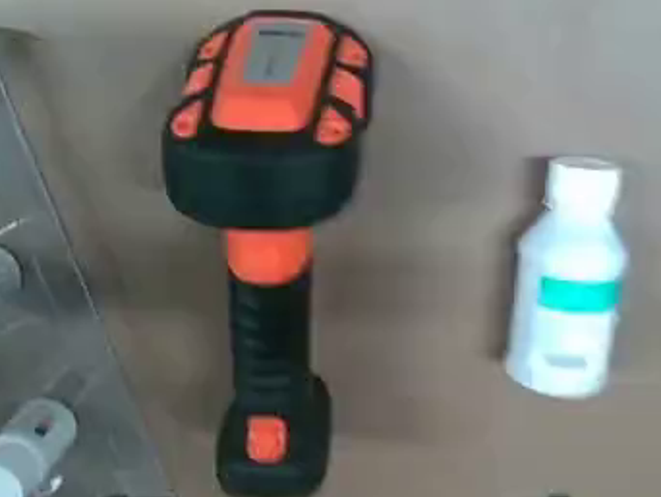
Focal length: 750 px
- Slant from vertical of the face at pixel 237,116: 43°
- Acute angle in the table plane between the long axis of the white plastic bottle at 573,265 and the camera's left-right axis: 88°
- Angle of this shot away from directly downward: 19°
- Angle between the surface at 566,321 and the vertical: 80°
